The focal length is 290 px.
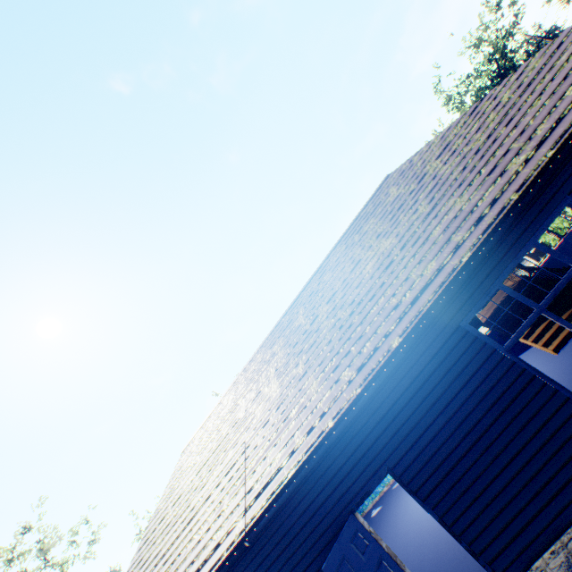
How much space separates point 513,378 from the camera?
4.91 meters

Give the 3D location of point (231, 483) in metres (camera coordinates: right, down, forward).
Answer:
(-1.48, 5.33, 7.71)

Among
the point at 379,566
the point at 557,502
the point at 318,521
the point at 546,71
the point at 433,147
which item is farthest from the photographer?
the point at 433,147

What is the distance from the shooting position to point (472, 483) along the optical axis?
4.89 m

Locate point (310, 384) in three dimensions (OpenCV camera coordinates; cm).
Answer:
(62, 251, 726)

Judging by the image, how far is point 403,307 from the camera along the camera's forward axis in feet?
19.5

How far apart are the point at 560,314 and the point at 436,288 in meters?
7.14

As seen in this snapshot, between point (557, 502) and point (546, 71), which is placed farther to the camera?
point (546, 71)

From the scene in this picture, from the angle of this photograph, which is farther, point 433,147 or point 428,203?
point 433,147

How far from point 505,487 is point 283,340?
7.05 metres

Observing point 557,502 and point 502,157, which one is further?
point 502,157

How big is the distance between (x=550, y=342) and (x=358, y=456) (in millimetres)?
7775

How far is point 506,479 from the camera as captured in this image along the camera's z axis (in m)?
4.72

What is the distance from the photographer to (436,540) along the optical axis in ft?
23.5

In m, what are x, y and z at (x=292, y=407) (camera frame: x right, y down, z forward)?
(0.17, 3.13, 7.33)

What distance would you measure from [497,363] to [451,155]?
5.89 meters

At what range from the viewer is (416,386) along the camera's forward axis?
5465 millimetres

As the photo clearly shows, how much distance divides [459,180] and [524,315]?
6754 mm

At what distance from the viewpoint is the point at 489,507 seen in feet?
15.6

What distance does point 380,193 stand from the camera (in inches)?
436

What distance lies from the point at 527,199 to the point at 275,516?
782 cm

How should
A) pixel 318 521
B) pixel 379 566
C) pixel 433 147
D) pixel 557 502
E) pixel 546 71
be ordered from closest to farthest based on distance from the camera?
pixel 557 502, pixel 379 566, pixel 318 521, pixel 546 71, pixel 433 147

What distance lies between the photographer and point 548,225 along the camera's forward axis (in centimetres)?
506
